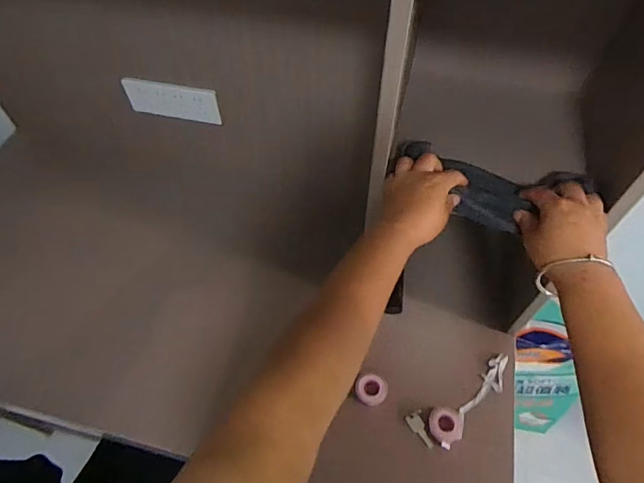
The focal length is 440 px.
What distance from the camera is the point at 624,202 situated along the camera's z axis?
0.473m

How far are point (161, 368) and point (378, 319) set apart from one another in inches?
27.65

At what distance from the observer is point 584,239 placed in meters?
0.441

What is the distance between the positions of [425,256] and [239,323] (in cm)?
47.3

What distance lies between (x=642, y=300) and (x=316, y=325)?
1551 millimetres

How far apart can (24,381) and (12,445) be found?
0.769m

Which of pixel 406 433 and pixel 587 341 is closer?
pixel 587 341

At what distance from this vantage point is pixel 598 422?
0.348 meters

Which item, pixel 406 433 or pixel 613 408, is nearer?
pixel 613 408

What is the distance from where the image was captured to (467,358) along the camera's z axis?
2.426ft

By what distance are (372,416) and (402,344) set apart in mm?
129

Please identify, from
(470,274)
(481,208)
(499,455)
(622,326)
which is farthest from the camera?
(470,274)

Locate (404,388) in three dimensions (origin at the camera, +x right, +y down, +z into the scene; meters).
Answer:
(0.132, 0.234, 0.703)

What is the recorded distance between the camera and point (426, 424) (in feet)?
2.230

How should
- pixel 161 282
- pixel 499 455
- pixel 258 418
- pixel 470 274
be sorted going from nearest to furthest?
pixel 258 418 < pixel 499 455 < pixel 470 274 < pixel 161 282

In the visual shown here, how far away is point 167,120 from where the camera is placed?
957mm

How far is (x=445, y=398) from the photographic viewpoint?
2.293 feet

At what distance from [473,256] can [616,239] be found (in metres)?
0.989

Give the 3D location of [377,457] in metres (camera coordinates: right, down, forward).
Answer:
(0.085, 0.332, 0.676)

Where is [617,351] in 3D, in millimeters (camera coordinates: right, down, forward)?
(237, 88, 353)

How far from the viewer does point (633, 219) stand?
1509 millimetres

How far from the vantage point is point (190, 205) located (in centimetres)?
98.7
